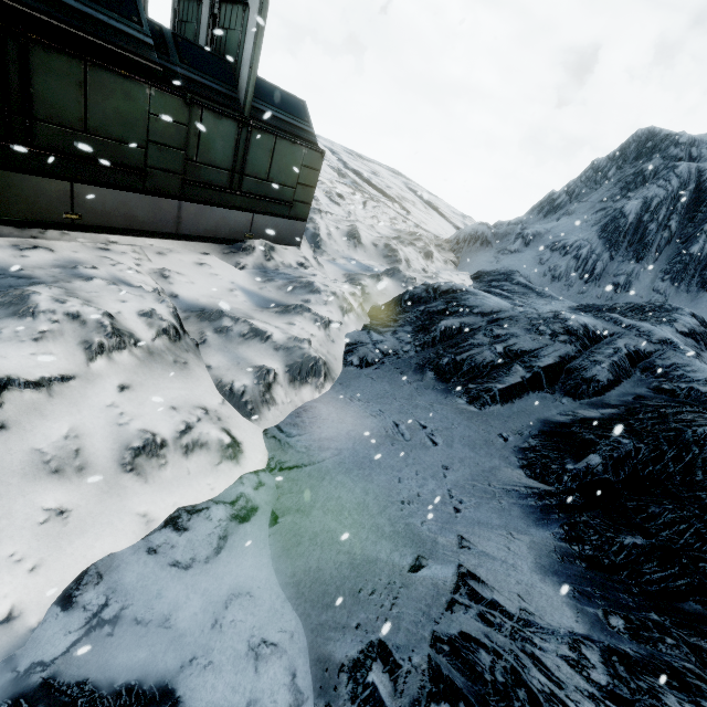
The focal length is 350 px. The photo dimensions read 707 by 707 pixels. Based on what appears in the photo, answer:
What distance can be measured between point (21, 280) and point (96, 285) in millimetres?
828

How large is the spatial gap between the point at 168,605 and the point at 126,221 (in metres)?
6.56

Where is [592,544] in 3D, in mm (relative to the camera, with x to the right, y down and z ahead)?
(2668, 2126, 3943)

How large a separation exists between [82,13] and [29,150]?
2.04 metres

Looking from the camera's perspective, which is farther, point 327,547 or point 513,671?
point 327,547

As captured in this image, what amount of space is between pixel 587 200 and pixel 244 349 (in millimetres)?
24019

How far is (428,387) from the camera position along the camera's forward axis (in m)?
6.60

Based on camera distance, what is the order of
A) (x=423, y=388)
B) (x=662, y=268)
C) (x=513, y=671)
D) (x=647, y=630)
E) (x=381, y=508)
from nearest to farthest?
1. (x=513, y=671)
2. (x=647, y=630)
3. (x=381, y=508)
4. (x=423, y=388)
5. (x=662, y=268)

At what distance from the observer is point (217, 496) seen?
13.2ft

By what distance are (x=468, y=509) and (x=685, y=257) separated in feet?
64.9

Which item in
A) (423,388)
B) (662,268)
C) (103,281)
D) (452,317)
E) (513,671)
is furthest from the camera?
(662,268)

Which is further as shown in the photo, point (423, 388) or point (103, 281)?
point (423, 388)

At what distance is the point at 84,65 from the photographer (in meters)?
5.27

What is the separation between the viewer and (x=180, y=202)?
7277 mm

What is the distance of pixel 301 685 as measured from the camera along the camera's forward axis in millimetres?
2881

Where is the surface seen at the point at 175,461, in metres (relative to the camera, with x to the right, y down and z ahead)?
(-2.00, 1.21, 3.96)

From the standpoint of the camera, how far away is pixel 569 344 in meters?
7.66

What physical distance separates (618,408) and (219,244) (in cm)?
899

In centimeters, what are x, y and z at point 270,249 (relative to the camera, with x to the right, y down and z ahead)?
(-218, -272, 922)

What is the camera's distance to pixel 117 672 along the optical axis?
8.71 ft

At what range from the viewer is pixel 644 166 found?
64.7 ft

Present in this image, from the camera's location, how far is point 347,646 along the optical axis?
10.2ft

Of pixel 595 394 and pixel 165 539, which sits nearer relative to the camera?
pixel 165 539
